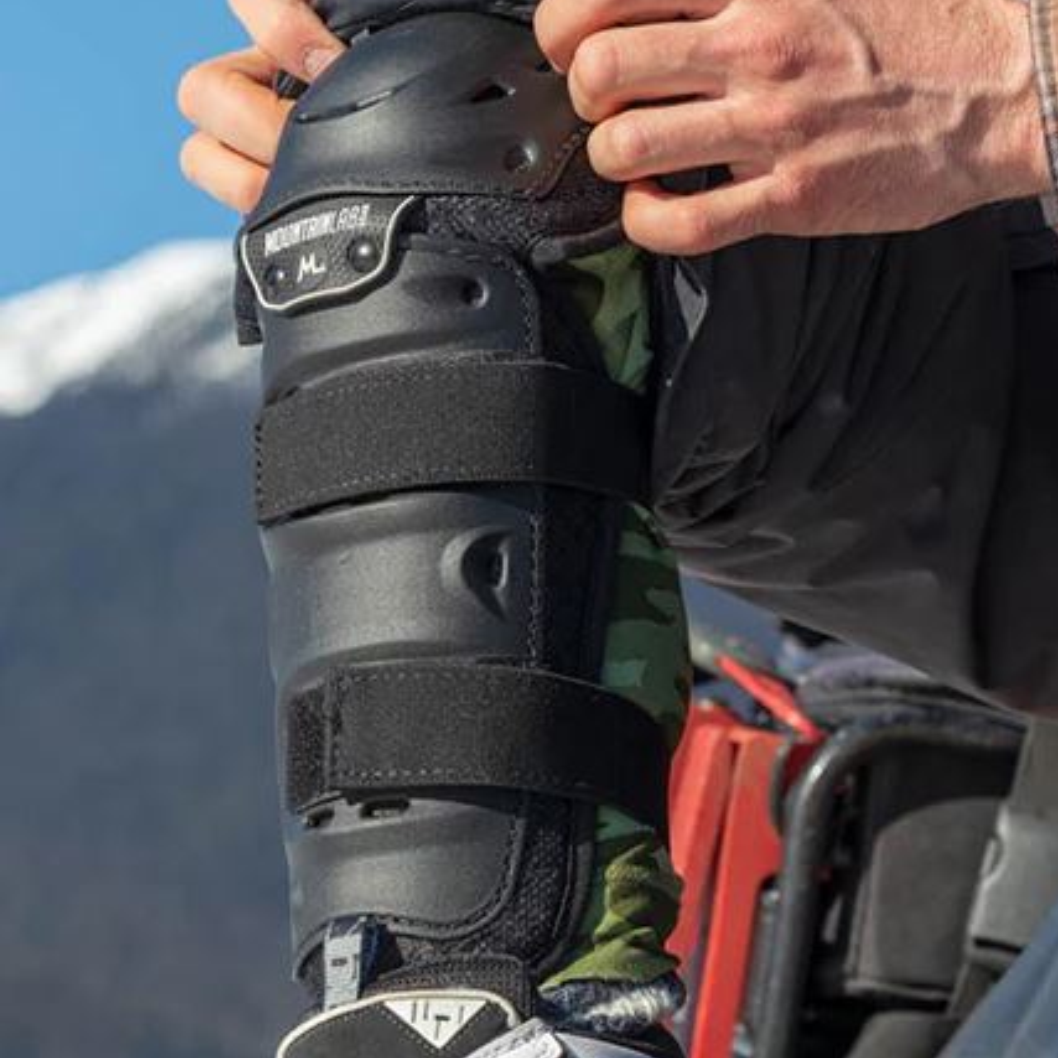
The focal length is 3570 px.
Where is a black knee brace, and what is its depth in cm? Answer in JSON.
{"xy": [442, 511], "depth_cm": 110.9}
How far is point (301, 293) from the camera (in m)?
1.148
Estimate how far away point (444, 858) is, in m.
1.085
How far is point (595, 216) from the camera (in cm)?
116.2
